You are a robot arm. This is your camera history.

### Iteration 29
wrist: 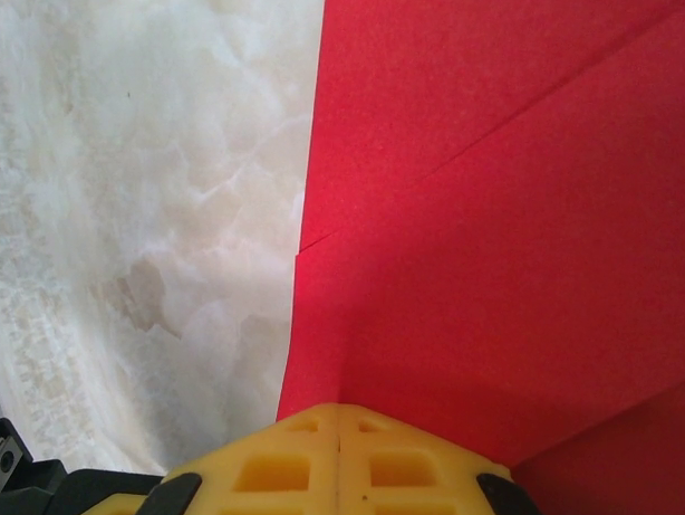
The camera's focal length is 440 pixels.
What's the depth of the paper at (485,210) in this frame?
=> 6.3cm from the camera.
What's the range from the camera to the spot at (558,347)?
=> It's 6.1cm away.
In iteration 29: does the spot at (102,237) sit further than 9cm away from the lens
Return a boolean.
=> True
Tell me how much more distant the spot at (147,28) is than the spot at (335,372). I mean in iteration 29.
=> Roughly 2.1cm.

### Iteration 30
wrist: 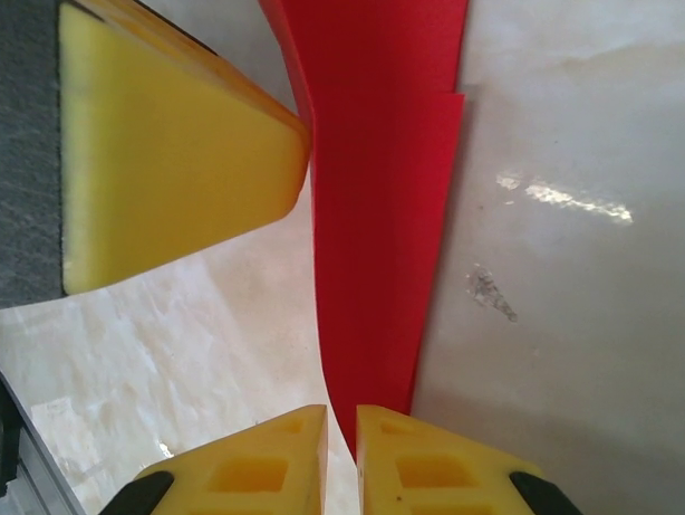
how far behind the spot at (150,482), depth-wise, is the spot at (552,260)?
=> 2.1cm.
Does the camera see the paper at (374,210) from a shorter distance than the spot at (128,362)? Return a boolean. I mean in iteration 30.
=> True
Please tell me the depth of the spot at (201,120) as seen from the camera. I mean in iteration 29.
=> Roughly 10.5cm from the viewpoint.
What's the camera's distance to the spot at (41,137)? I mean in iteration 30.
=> It's 4.7cm away.
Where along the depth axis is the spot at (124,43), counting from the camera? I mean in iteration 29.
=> Around 12.2cm.
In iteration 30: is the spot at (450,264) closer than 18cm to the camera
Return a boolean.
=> True
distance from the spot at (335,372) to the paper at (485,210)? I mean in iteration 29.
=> Just about 4.7cm.
